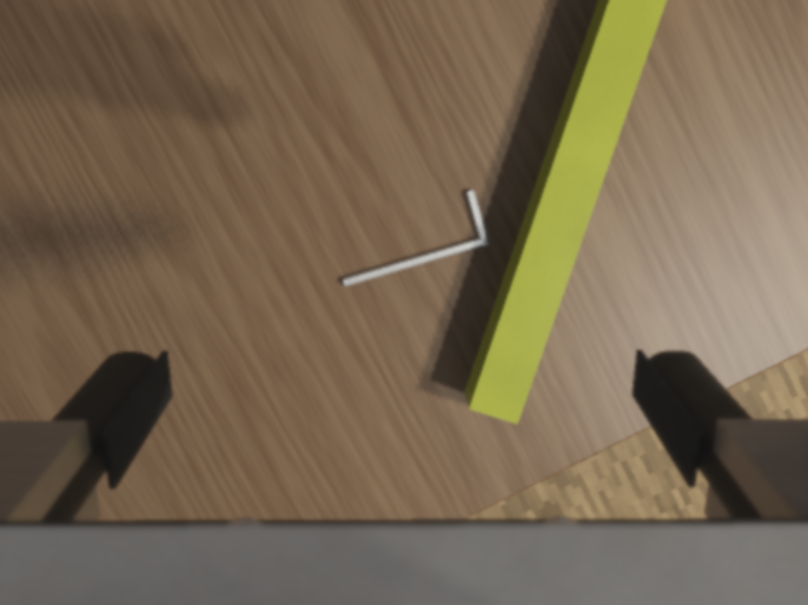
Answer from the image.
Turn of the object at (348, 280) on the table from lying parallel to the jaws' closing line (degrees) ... 16
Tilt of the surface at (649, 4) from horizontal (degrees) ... 0
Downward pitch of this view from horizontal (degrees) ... 80
